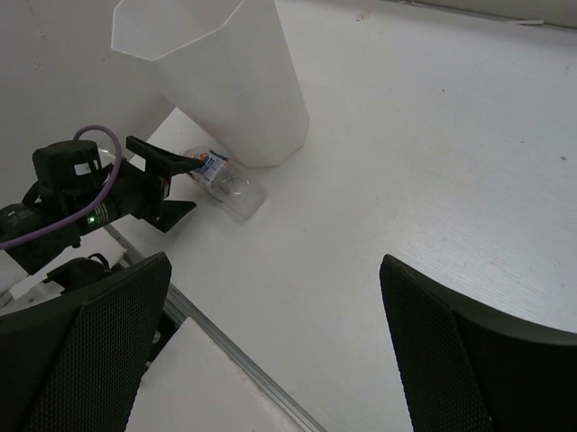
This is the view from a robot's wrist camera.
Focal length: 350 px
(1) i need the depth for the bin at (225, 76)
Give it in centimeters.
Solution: The depth is 43.4 cm.
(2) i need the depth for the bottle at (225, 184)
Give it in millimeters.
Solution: The camera is 585 mm from the bottle at (225, 184).
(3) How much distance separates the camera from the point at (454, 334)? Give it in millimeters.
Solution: It's roughly 83 mm from the lens.
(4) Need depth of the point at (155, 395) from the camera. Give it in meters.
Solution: The camera is 0.530 m from the point at (155, 395).
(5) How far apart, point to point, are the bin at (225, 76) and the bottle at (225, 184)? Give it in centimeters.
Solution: Best guess: 19.4 cm.
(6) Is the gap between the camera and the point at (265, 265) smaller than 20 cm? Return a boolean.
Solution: False
